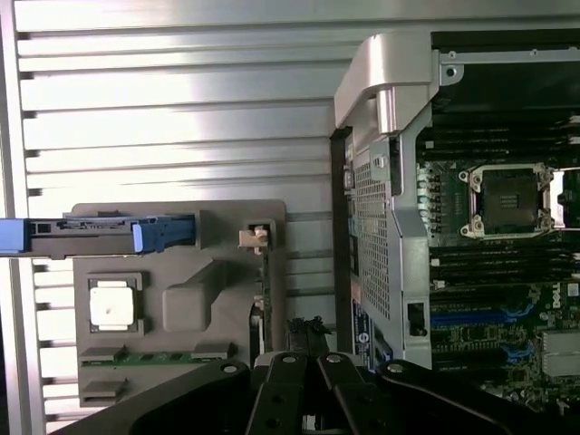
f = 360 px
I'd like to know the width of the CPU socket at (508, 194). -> 82 mm, roughly.
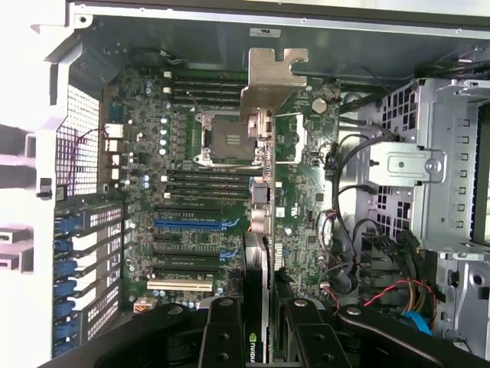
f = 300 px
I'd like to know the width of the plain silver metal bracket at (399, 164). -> 48 mm, roughly.
